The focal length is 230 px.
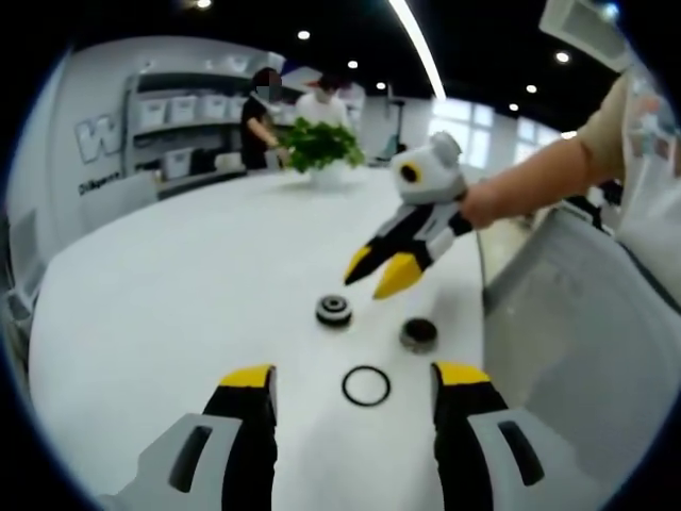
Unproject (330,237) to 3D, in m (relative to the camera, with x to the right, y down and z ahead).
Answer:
(-0.039, -0.048, 0.464)

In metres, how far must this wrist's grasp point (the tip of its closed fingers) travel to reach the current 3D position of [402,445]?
0.10

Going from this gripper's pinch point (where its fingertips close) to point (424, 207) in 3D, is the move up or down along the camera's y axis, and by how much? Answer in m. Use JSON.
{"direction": "up", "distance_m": 0.122}

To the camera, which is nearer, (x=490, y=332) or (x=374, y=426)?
(x=374, y=426)

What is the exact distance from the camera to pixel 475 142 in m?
3.77

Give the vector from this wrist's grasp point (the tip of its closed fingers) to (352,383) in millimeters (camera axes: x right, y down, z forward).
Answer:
(0, 54, 71)

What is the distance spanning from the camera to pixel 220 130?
6.909 ft

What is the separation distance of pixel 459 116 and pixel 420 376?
17.326 ft

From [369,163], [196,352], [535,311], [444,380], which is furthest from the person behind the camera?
[369,163]

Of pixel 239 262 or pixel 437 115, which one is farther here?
pixel 437 115

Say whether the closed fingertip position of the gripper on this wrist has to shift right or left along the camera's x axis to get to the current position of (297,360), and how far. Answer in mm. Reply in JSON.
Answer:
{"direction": "left", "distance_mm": 55}

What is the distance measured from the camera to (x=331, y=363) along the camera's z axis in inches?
8.07

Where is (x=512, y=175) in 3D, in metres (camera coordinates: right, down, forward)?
(0.217, -0.115, 0.227)

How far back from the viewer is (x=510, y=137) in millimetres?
3358

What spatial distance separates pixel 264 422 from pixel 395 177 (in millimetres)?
256

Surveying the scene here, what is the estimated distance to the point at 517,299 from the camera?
0.26 metres

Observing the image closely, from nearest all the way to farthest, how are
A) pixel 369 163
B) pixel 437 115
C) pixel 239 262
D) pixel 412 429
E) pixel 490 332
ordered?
pixel 412 429 < pixel 490 332 < pixel 239 262 < pixel 369 163 < pixel 437 115

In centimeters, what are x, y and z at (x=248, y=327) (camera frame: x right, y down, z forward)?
(-11.5, 7.5, 23.2)

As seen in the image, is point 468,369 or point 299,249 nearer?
point 468,369

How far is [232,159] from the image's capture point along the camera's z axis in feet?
6.91

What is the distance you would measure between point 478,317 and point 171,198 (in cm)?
116.2

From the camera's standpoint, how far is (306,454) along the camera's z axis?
0.12 metres

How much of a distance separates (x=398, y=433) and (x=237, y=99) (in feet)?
8.47

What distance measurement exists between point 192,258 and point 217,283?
0.12 m

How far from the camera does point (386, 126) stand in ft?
14.32

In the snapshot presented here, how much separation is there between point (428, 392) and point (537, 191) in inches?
10.93

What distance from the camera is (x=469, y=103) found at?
3.46 meters
